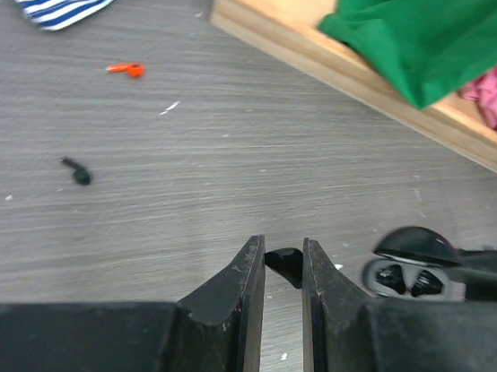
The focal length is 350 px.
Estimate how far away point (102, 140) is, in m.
0.32
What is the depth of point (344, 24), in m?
0.39
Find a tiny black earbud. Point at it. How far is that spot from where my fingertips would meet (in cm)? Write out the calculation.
Where the fingertips would meet: at (280, 246), depth: about 14.9 cm
Tiny black earbud: at (82, 177), depth: about 29.9 cm
Ahead = object depth - fingertip depth = 29.9 - 14.9 = 15.0 cm
Right of the fingertips: about -17.1 cm
Down from the fingertips: about -4.2 cm
Distance = sqrt(ahead^2 + right^2 + down^2) = sqrt(15.0^2 + (-17.1)^2 + (-4.2)^2) = 23.1 cm
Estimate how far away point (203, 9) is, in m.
0.39
